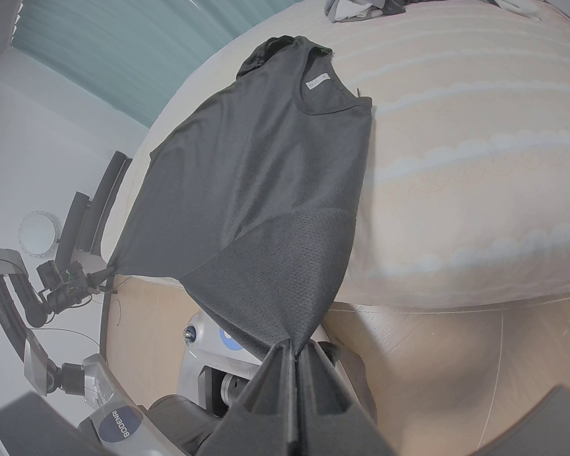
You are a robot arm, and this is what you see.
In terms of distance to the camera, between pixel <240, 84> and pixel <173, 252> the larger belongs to pixel <240, 84>.
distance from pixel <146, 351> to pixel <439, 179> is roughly one hundred sixty-four centimetres
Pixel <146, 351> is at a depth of ninety-eight centimetres.
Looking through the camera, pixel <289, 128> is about twenty-one centimetres away.
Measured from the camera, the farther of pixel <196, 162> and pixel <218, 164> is pixel <196, 162>.
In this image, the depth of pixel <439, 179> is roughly eleven centimetres.
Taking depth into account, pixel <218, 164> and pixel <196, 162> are eight centimetres apart.
